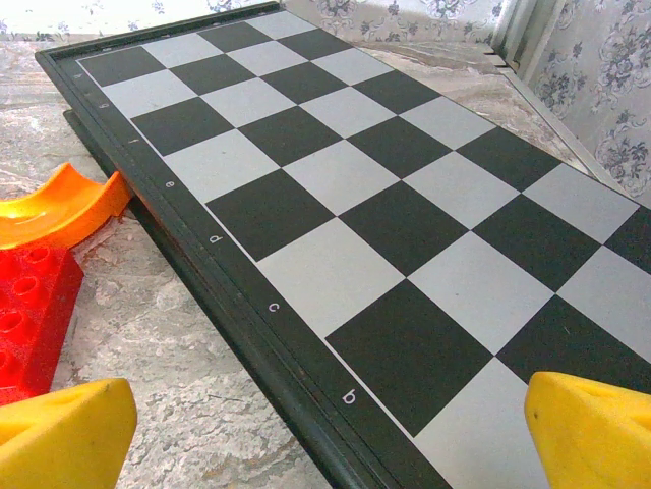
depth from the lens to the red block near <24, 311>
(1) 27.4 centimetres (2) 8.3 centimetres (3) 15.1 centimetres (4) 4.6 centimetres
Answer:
3
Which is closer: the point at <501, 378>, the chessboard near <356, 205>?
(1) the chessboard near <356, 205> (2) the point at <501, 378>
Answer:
2
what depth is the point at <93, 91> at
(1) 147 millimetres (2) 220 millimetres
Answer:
2
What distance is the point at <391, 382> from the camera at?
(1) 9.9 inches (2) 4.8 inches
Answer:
2
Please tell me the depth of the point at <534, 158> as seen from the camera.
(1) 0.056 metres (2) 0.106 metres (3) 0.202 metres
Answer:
3
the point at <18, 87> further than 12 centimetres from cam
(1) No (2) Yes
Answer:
2
